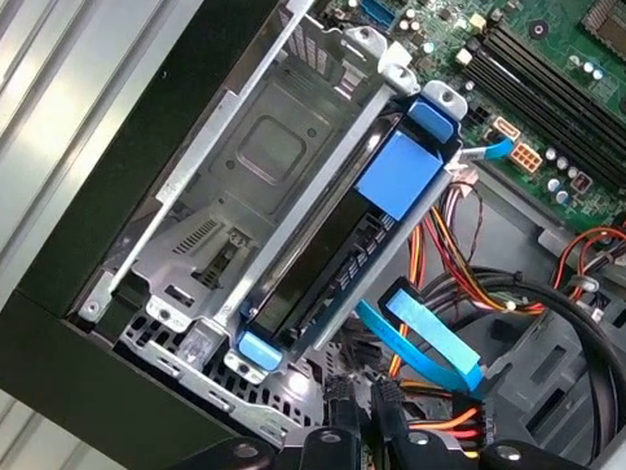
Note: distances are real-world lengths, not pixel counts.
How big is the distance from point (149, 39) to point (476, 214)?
0.247 m

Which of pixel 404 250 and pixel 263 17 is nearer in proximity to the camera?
pixel 263 17

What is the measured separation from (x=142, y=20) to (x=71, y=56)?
0.174 feet

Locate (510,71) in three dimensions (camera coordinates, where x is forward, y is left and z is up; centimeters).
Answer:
(31.3, -12.4, 10.2)

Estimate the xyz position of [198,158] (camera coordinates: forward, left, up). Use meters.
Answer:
(0.175, 0.039, 0.026)

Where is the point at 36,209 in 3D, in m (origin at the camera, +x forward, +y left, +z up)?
(0.352, 0.190, 0.018)

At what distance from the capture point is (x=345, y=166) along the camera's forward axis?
19.5 centimetres

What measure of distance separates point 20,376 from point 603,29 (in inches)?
14.18

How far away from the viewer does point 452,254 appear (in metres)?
0.308

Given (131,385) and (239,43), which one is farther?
(131,385)

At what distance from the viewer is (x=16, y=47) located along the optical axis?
33.0 cm

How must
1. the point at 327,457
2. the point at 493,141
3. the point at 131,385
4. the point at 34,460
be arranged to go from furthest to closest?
the point at 34,460 > the point at 493,141 > the point at 131,385 > the point at 327,457

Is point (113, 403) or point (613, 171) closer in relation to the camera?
point (113, 403)

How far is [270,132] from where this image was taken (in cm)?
33.9

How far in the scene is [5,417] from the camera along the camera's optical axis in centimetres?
38.2

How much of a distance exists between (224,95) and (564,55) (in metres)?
0.247

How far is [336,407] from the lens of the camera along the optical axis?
0.438 ft

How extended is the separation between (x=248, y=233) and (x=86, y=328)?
16.8 cm

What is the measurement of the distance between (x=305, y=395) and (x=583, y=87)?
25.7 centimetres

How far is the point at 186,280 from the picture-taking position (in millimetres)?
227

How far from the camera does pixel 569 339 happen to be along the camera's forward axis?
30.5cm

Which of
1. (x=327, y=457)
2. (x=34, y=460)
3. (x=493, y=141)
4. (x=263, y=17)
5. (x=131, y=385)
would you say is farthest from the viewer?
(x=34, y=460)

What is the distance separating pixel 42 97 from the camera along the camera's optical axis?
0.337 metres
